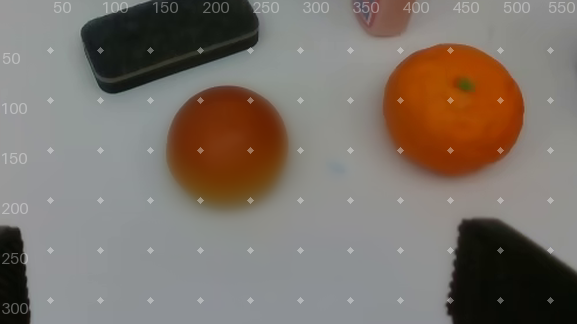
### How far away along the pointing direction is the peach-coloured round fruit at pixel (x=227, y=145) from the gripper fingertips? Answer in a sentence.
The forward offset of the peach-coloured round fruit at pixel (x=227, y=145) from the gripper's fingertips along the tool axis is 19.5 cm.

